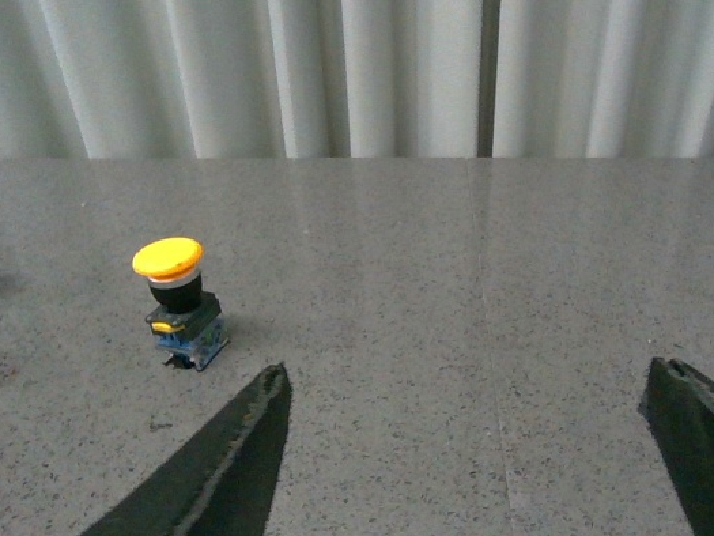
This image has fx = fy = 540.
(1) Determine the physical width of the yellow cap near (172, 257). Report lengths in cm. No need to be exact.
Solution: Approximately 4 cm.
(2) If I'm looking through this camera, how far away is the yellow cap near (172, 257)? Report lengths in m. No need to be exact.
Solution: Approximately 0.31 m.
